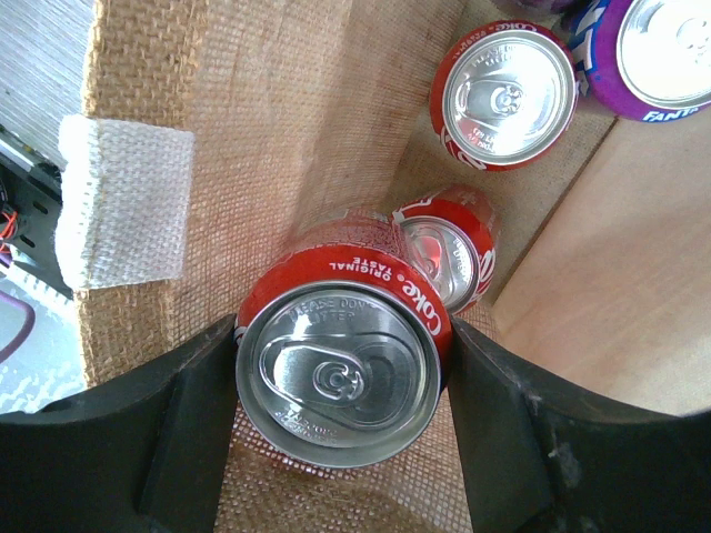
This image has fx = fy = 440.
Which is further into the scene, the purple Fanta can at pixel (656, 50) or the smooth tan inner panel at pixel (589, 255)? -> the smooth tan inner panel
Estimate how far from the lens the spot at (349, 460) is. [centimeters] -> 11.3 cm
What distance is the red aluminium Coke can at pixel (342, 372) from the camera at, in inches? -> 4.2 in
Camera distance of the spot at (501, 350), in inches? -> 4.2 in
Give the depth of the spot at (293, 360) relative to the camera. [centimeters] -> 10.8 cm
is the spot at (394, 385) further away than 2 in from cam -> yes
